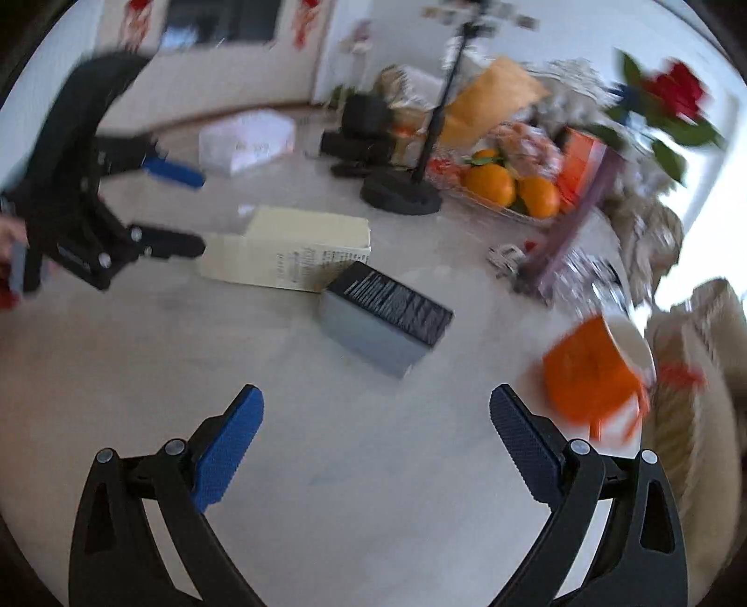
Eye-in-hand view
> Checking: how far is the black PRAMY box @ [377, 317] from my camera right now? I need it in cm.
17.2 centimetres
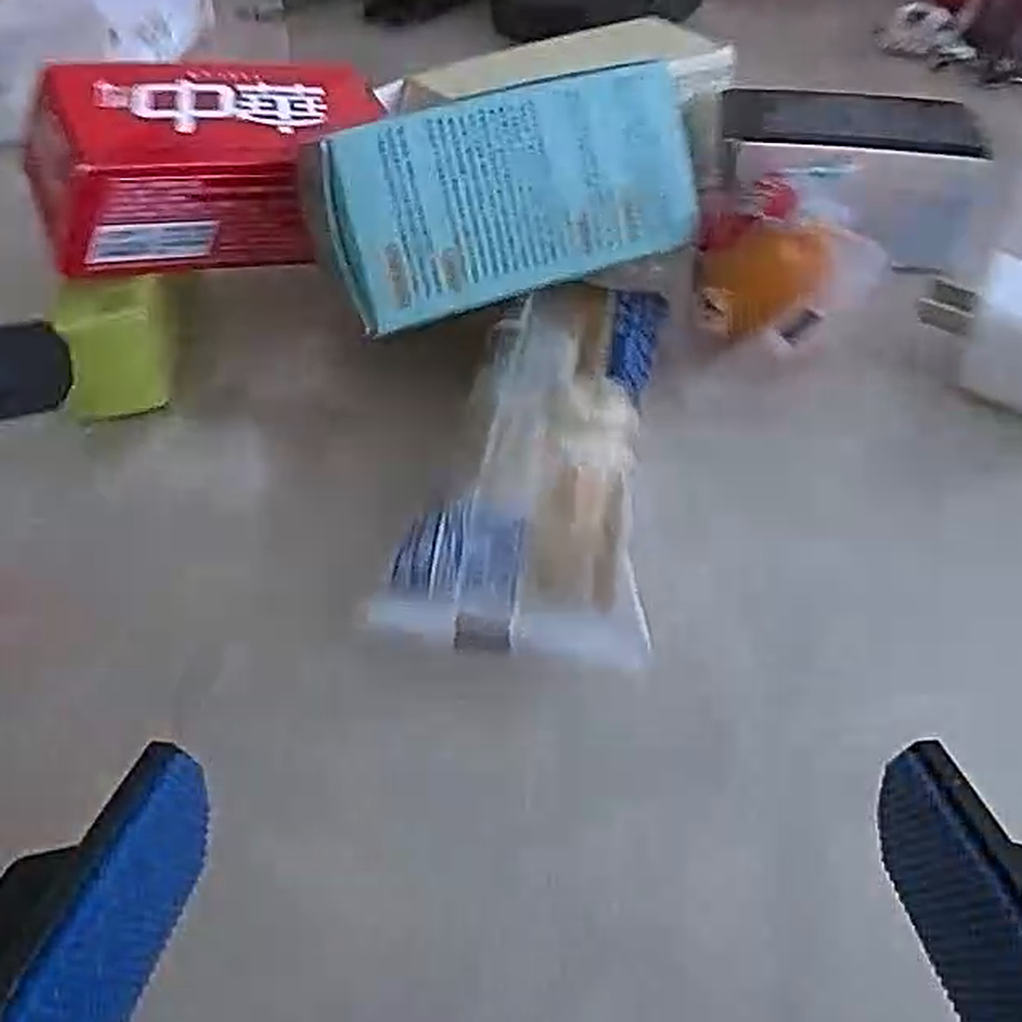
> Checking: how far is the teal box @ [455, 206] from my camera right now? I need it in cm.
20.4 centimetres
